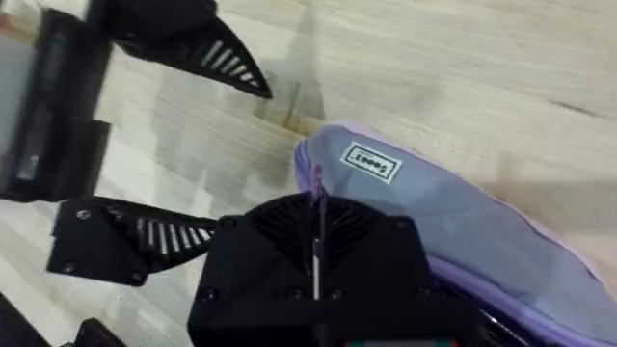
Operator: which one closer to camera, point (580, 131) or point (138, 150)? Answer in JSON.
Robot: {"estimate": "point (580, 131)"}
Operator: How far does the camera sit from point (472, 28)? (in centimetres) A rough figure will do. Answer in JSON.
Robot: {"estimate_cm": 28}
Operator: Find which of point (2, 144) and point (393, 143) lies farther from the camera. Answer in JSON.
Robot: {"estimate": "point (393, 143)"}
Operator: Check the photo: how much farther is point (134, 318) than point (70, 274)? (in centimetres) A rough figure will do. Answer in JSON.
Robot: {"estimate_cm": 19}
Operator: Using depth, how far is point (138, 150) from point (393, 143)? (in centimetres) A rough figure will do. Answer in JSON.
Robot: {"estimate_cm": 30}
